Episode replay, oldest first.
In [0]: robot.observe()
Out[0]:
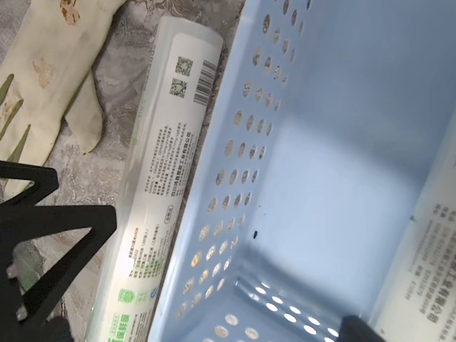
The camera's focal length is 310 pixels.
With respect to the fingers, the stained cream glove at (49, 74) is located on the left.
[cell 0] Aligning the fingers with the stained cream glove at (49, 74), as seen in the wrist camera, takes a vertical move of 22 millimeters up.
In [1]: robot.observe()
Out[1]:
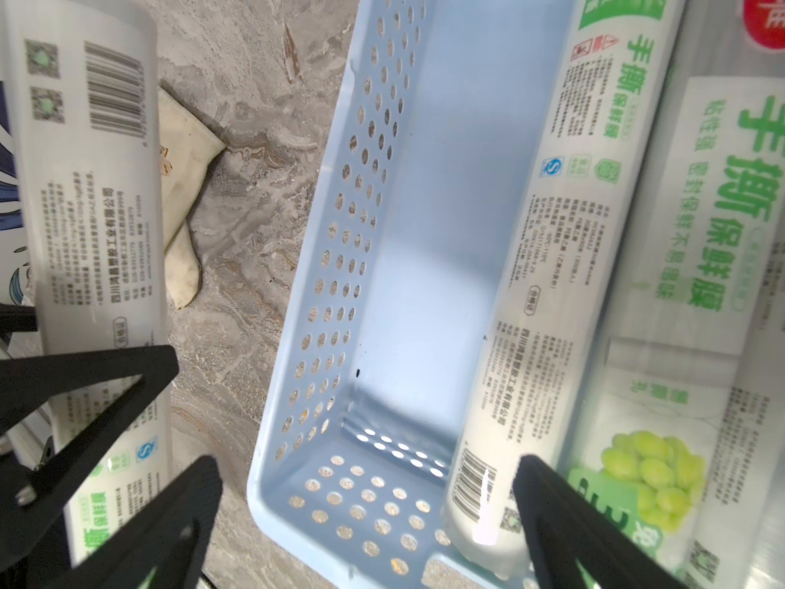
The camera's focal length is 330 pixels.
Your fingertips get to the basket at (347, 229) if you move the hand 17 millimeters to the left, 30 millimeters up and 130 millimeters forward.
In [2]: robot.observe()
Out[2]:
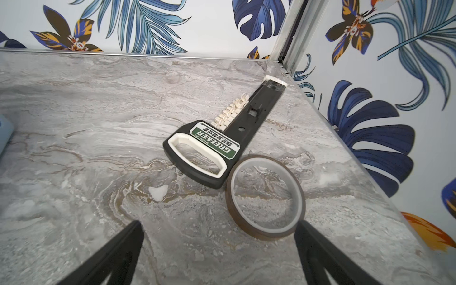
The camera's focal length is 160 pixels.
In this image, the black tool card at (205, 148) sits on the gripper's left.
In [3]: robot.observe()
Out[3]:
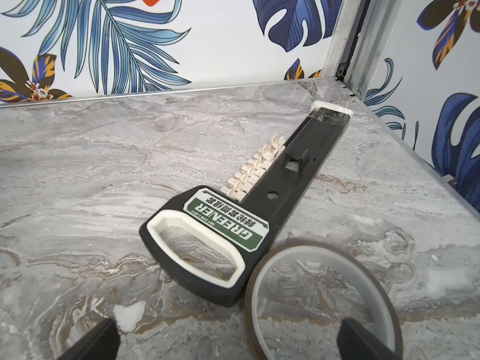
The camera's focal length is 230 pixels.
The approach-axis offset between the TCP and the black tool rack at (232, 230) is 90 millimeters.
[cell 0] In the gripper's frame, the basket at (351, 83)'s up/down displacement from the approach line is 44 millimeters up.
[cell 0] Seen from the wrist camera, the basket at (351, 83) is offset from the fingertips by 87 millimeters to the right.
